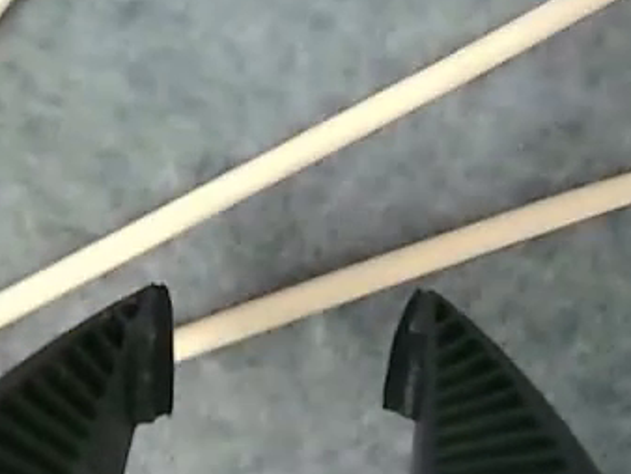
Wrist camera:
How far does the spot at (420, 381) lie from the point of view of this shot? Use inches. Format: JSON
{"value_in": 4.6}

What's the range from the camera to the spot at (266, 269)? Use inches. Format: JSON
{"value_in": 6.4}

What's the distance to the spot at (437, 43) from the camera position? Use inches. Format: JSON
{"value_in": 6.3}

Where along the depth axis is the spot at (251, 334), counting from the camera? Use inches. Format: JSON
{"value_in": 6.4}

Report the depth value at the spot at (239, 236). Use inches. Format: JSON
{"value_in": 6.4}

